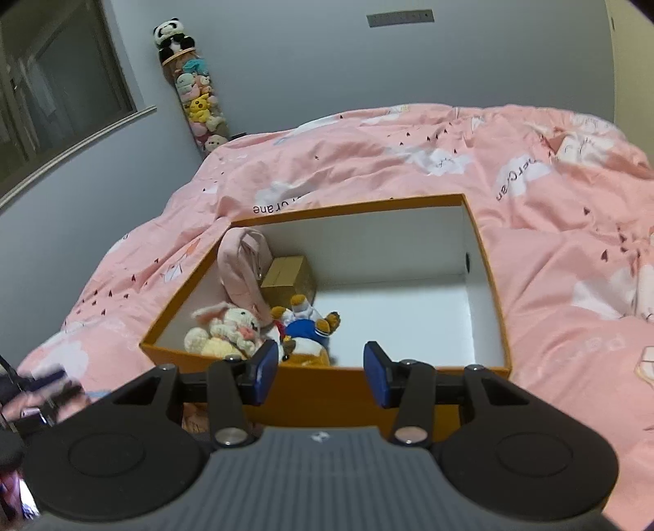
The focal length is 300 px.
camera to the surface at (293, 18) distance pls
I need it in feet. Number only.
4.9
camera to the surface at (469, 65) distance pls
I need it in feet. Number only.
4.9
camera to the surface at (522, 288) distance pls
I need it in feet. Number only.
0.9
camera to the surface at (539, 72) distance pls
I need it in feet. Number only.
4.4
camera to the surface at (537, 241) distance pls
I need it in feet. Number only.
1.0
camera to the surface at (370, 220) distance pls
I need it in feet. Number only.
1.1
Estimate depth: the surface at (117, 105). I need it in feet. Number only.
4.7
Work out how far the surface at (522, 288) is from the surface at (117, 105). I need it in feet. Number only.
7.4
